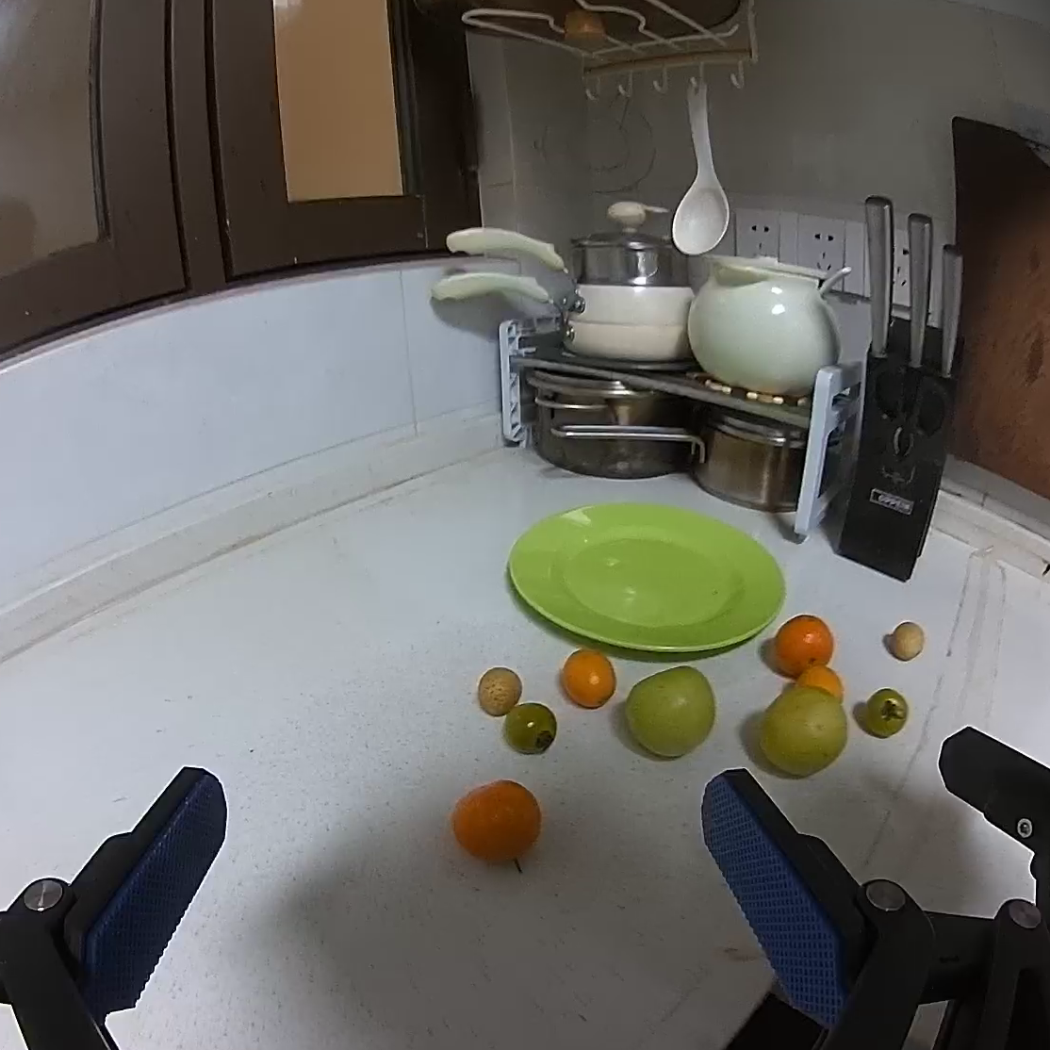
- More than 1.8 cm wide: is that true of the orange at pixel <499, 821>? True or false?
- true
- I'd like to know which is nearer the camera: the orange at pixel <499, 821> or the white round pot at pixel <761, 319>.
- the orange
